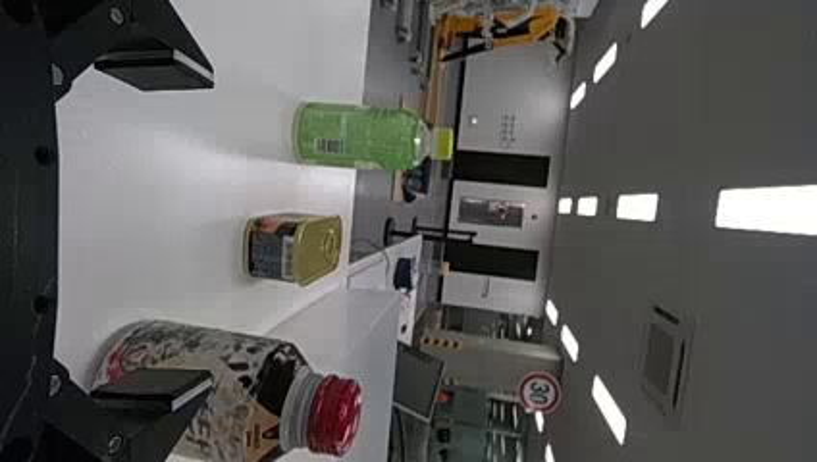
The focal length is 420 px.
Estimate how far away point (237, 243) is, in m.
0.331
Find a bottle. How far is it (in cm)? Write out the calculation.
Position in the image: (355, 137)
Opposite edges: (294, 131), (452, 145)
Apparent size = sqrt((452 - 294)^2 + (145 - 131)^2) = 159 px
Actual size: about 15.0 cm
Depth = focal length * actual size / apparent size = 420 * 15.0 / 159 = 39.6 cm
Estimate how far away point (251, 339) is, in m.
0.225
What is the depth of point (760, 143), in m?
2.814
